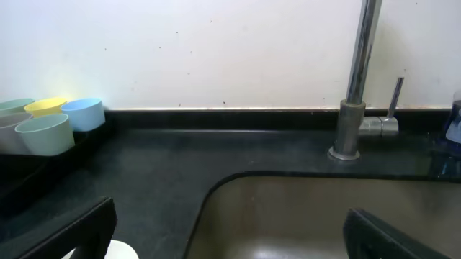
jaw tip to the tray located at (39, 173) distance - 372 mm
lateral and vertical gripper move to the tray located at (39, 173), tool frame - 282 mm to the left / 139 mm down
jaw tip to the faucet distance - 322 mm
